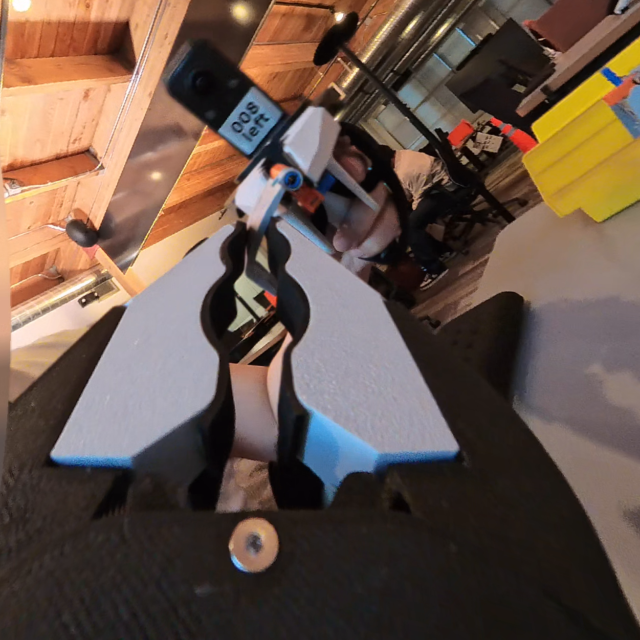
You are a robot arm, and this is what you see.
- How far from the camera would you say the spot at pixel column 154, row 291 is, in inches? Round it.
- 4 in
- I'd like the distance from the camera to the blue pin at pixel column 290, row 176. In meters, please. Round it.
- 0.15 m
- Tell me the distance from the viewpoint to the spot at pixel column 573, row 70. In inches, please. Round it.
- 52 in
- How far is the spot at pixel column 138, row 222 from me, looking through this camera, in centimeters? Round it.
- 439 cm
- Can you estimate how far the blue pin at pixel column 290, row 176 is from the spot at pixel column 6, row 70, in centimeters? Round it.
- 359 cm
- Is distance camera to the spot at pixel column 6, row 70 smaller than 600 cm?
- yes
